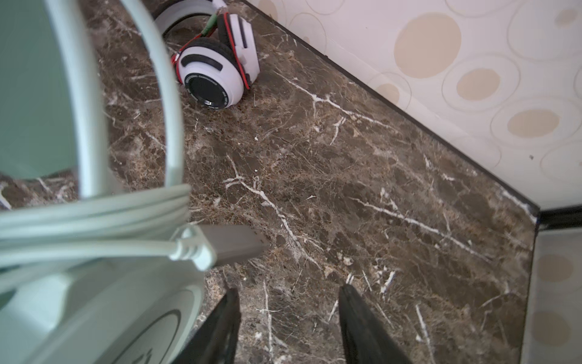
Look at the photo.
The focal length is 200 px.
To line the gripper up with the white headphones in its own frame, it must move 3.5 inches up.
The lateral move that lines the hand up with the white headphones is 3.9 inches left.
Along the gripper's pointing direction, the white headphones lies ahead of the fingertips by 10.3 inches.
